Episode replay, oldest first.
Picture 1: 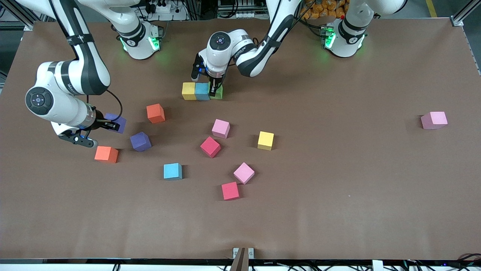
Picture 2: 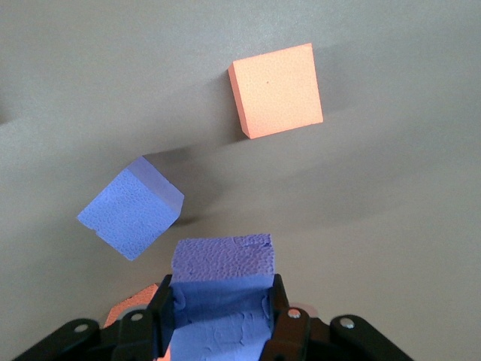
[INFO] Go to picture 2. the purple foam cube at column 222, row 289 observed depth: 13.5 cm
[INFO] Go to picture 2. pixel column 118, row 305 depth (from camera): 32.3 cm
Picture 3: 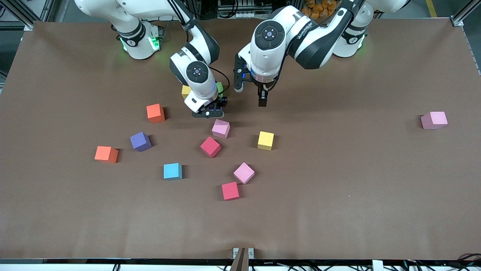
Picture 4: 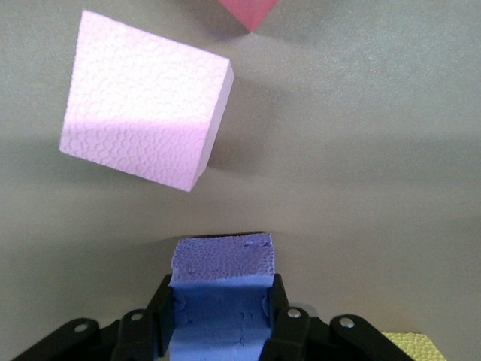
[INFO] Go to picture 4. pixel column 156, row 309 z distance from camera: 12.2 cm
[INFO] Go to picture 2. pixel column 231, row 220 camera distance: 30.9 cm
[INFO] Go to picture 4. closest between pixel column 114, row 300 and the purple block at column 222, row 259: the purple block at column 222, row 259
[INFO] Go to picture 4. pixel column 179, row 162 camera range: 12.3 cm
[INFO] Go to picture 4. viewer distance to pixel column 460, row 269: 20.7 cm
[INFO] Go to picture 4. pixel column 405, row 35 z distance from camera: 16.9 cm
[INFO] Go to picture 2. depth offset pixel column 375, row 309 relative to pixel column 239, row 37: 10.4 cm
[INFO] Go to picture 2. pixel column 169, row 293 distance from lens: 13.6 cm
